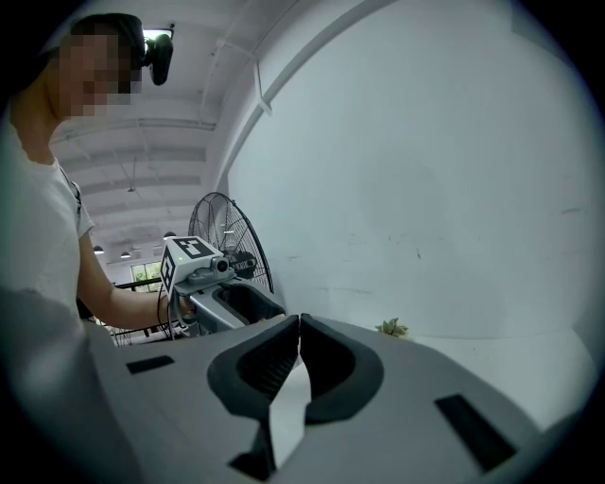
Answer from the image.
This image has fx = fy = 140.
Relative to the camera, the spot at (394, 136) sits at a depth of 31.2 centimeters.
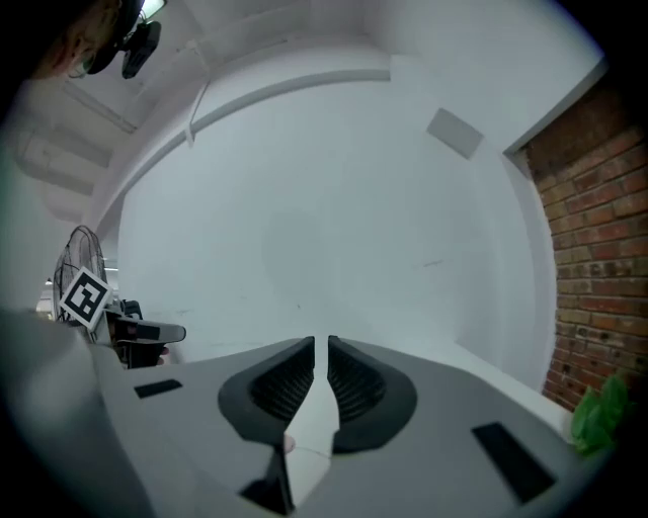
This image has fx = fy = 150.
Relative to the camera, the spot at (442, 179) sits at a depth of 46.7 centimeters.
